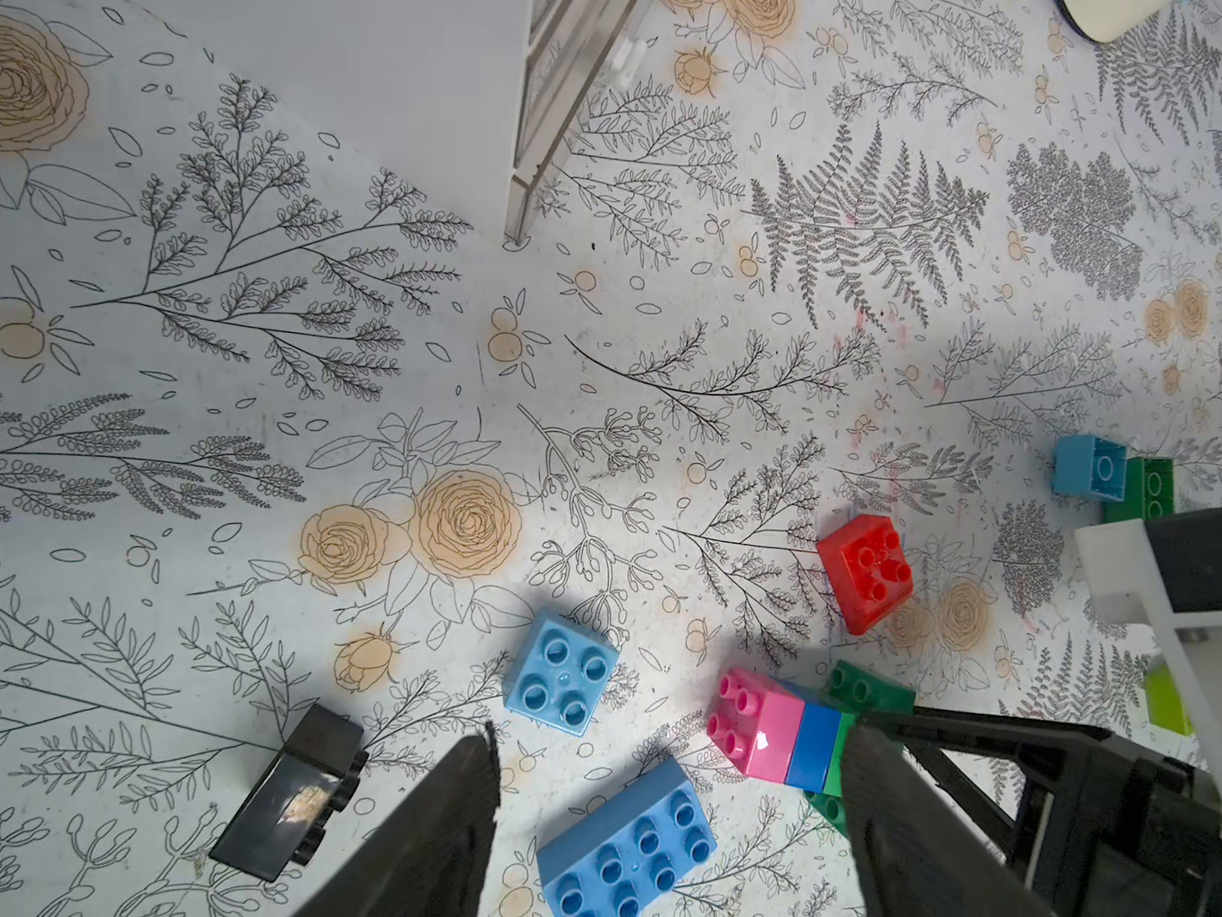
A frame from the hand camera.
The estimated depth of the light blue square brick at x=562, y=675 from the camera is 0.19 meters.
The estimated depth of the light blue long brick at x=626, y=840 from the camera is 0.20 meters.
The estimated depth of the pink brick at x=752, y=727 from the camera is 0.20 meters.
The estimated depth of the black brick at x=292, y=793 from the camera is 0.15 meters.
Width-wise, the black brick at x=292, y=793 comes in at 0.02 meters.
